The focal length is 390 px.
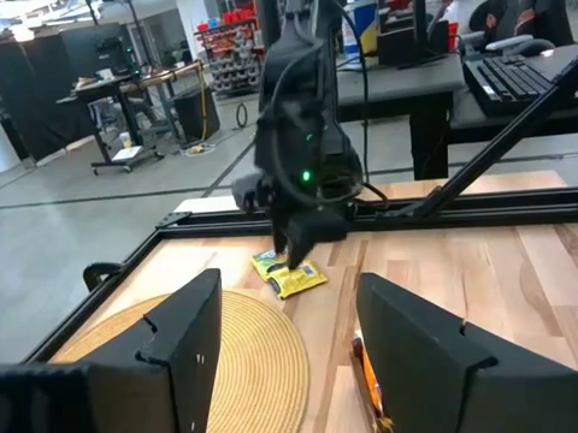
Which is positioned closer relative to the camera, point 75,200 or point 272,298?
point 272,298

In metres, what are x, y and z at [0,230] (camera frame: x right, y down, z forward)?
(-2.776, 0.133, 3.522)

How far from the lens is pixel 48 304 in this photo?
7.340ft

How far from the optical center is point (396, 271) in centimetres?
55.9

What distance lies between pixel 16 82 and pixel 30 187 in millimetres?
1270

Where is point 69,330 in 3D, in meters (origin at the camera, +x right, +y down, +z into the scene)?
(-0.332, 0.172, 0.561)

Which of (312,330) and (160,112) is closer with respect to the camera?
(312,330)

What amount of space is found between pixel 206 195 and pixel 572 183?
280.5 centimetres

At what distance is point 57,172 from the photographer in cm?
495.7

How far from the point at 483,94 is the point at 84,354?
0.921 m

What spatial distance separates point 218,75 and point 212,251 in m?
5.356

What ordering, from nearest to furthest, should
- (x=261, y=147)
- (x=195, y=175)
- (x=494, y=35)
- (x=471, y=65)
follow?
(x=261, y=147) → (x=471, y=65) → (x=494, y=35) → (x=195, y=175)

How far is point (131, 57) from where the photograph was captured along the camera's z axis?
13.472 feet

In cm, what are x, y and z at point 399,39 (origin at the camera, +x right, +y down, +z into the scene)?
(29.1, -47.2, 106.0)

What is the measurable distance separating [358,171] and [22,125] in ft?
17.965

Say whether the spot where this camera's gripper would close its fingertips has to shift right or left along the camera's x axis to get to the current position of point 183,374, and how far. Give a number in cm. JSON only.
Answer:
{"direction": "left", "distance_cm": 2.0}

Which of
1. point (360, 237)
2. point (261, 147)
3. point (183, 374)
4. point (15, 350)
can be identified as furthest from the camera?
point (15, 350)

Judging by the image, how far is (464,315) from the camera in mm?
465

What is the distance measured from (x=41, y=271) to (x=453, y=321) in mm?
3165

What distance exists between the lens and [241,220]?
0.768 m

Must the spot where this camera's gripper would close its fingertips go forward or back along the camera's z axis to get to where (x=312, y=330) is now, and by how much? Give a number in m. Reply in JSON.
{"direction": "forward", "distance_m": 0.378}

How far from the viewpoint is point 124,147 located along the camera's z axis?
4688mm

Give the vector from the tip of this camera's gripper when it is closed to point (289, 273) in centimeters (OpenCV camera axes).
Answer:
(-0.1, 6.6, 48.2)

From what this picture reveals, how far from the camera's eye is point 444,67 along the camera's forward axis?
958 millimetres

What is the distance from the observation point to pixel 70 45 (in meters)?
3.775

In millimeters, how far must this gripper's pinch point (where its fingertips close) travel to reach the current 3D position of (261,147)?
328

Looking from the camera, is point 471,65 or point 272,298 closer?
point 272,298
